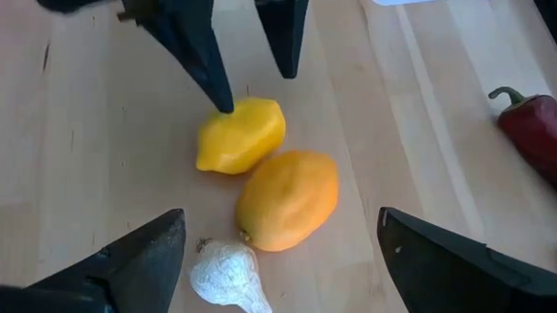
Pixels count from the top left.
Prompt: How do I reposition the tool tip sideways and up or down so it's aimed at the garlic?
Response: Left: 24 mm, down: 65 mm

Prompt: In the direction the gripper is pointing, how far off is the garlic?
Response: 51 mm

